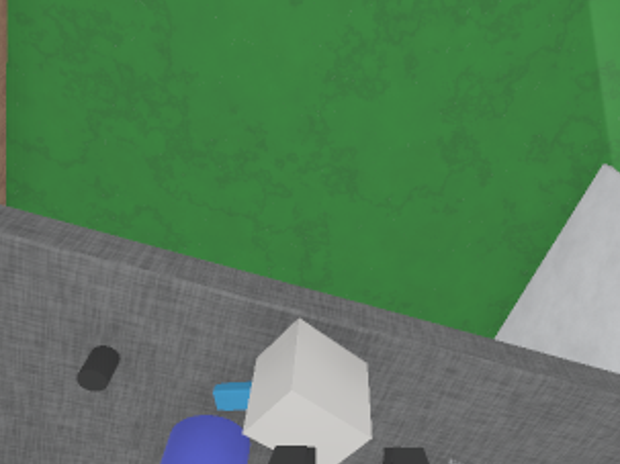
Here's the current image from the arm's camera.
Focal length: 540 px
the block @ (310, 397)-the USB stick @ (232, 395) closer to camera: the block
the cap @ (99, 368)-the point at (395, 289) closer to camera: the cap @ (99, 368)
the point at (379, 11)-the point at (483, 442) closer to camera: the point at (483, 442)
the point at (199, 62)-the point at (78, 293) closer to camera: the point at (78, 293)
